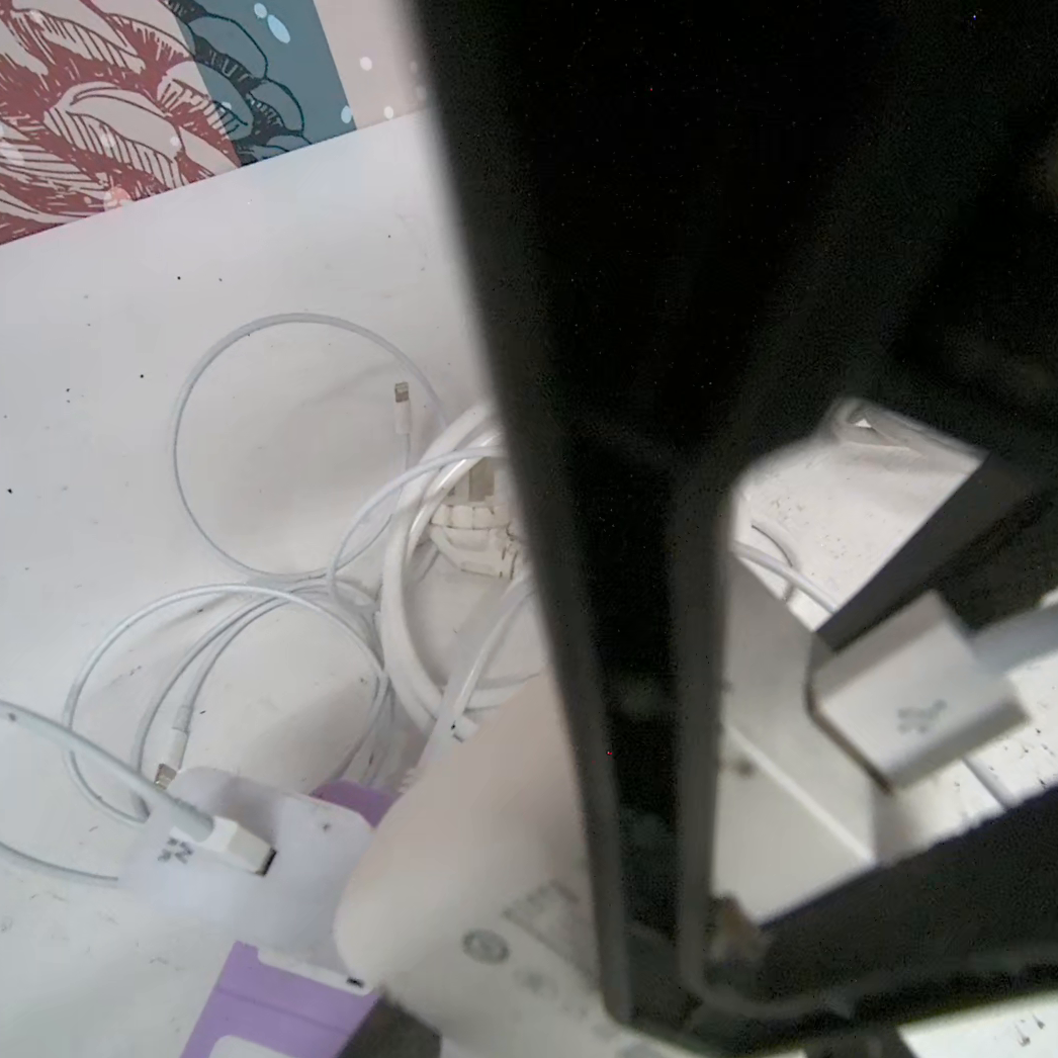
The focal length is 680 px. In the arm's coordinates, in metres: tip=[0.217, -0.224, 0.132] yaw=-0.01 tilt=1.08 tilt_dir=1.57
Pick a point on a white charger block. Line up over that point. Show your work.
White charger block: at (490, 947)
Where the gripper would land: (610, 986)
Error right in the picture ~ -0.012 m
Error up in the picture ~ 0.000 m
Picture right, in the arm's axes = (cos(yaw), sin(yaw)) = (cos(-0.01), sin(-0.01)) = (1.000, -0.010)
Picture up, in the arm's axes = (-sin(yaw), cos(yaw)) = (0.010, 1.000)
Move = error right * picture right + error up * picture up = -0.012 * (1.000, -0.010) + 0.000 * (0.010, 1.000) = (-0.012, 0.000) m
Target = tip + move = (0.217, -0.224) + (-0.012, 0.000) = (0.205, -0.224) m
Length of the move = sqrt((-0.012)**2 + 0.000**2) = 0.012 m
Lined up to begin with (within 0.02 m)? 0.012 < 0.02, so yes
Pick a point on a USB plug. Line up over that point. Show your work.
USB plug: at (914, 694)
Where the gripper would land: (610, 986)
Error right in the picture ~ 0.028 m
Error up in the picture ~ 0.015 m
Picture right, in the arm's axes = (cos(yaw), sin(yaw)) = (cos(-0.01), sin(-0.01)) = (1.000, -0.010)
Picture up, in the arm's axes = (-sin(yaw), cos(yaw)) = (0.010, 1.000)
Move = error right * picture right + error up * picture up = 0.028 * (1.000, -0.010) + 0.015 * (0.010, 1.000) = (0.028, 0.015) m
Target = tip + move = (0.217, -0.224) + (0.028, 0.015) = (0.245, -0.209) m
Length of the move = sqrt(0.028**2 + 0.015**2) = 0.032 m
Lined up to begin with (within 0.02 m)? 0.032 >= 0.02, so no
